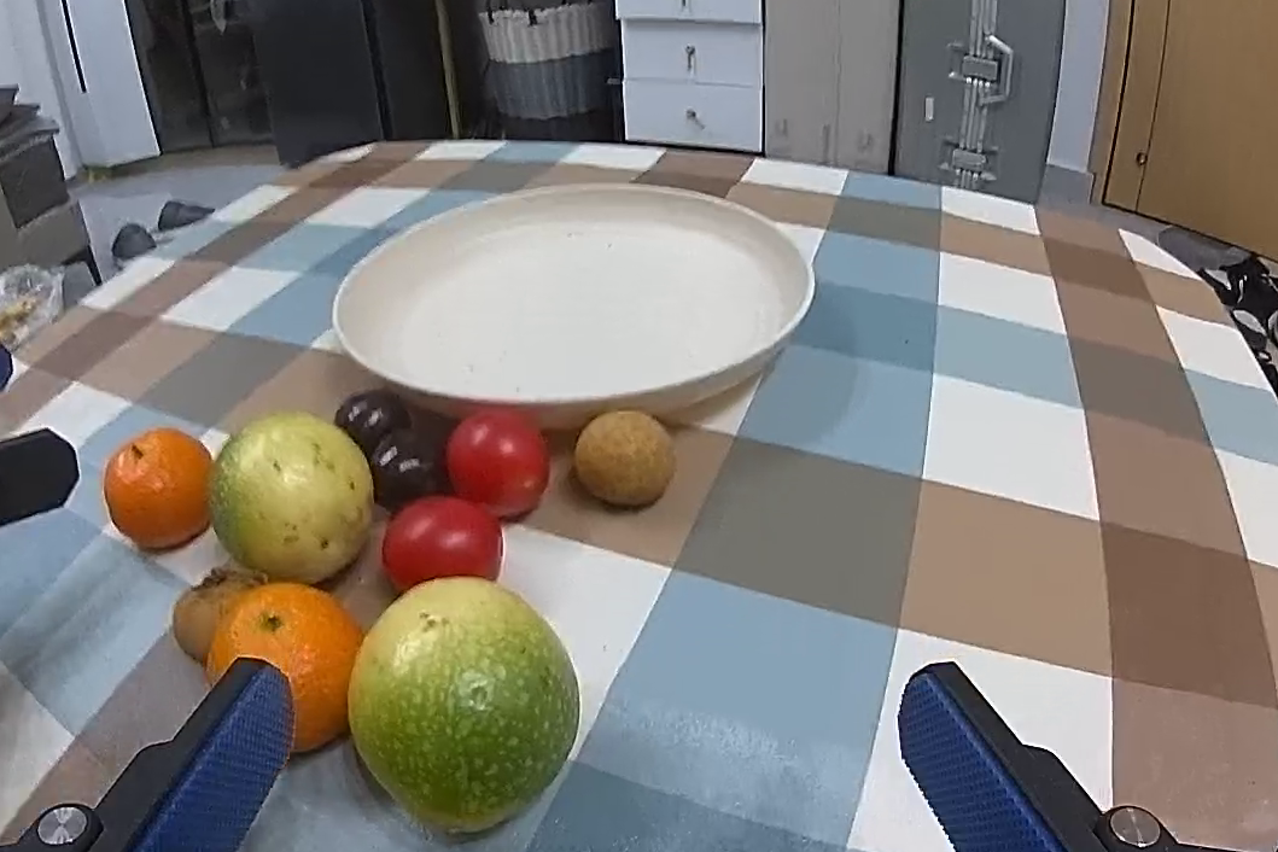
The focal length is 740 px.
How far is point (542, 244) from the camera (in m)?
0.374
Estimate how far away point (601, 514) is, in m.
0.225
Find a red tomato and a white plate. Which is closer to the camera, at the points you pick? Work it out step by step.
Red tomato: at (442, 536), depth ≈ 19.1 cm
White plate: at (562, 302), depth ≈ 32.6 cm
Depths: 19.1 < 32.6
Closer: red tomato
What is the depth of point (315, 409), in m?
0.282
